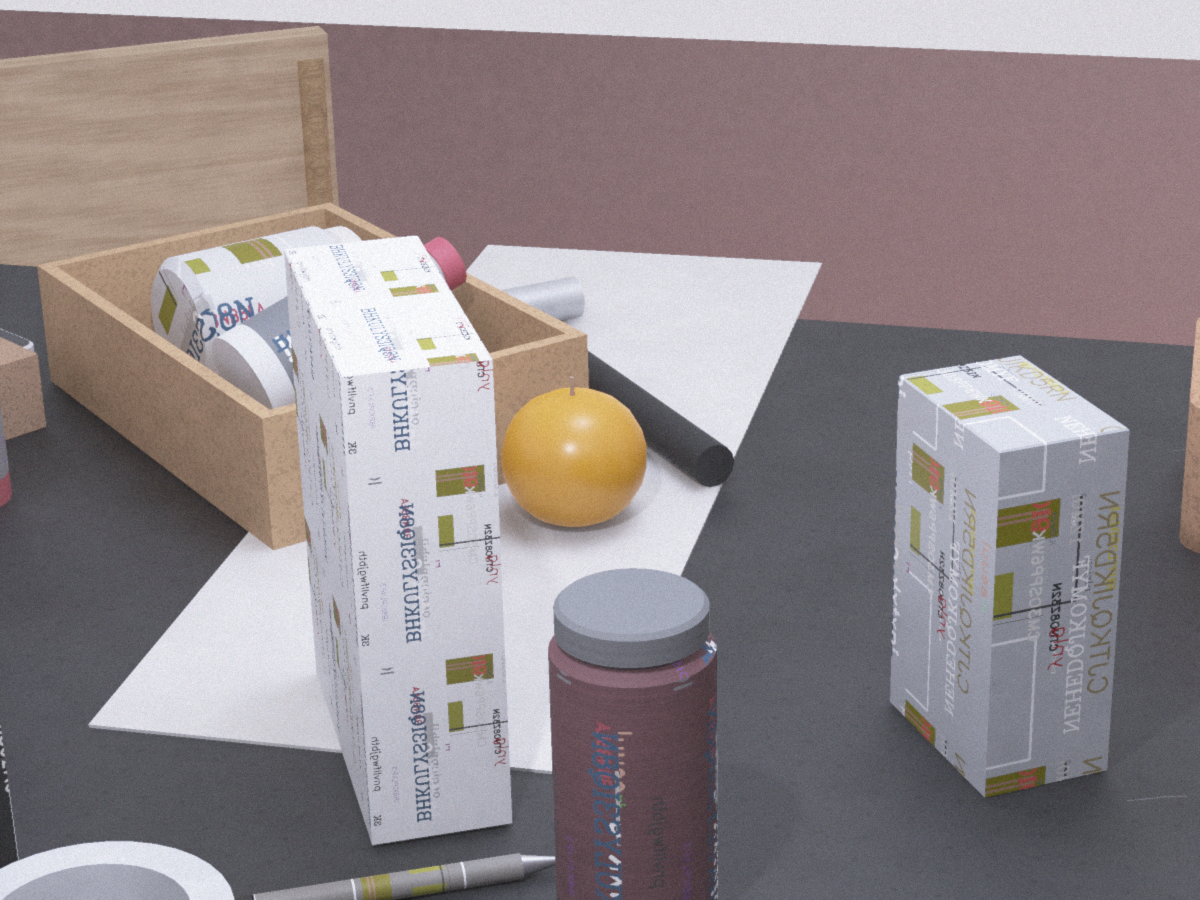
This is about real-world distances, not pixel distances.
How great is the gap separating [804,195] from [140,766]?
3.827m

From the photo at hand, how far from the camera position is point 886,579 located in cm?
127.4

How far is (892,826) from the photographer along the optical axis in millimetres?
1060

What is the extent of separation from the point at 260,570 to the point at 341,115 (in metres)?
4.234

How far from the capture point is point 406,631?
1.018 m

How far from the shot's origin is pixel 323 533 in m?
1.090

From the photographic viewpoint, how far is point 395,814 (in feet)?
3.442

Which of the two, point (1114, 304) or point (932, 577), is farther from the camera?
point (1114, 304)

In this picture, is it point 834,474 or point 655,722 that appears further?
point 834,474

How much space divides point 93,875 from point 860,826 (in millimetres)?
320

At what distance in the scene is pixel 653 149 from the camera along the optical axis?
515.2cm

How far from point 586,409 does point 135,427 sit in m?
0.295

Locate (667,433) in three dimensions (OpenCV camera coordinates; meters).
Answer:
(0.037, -0.009, 1.396)

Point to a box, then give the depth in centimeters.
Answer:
(402, 535), 100.1 centimeters

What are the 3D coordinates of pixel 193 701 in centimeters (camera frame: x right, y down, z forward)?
(-18.9, 11.7, 117.1)

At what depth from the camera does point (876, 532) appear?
1325 millimetres

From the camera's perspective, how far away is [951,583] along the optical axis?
42.35 inches
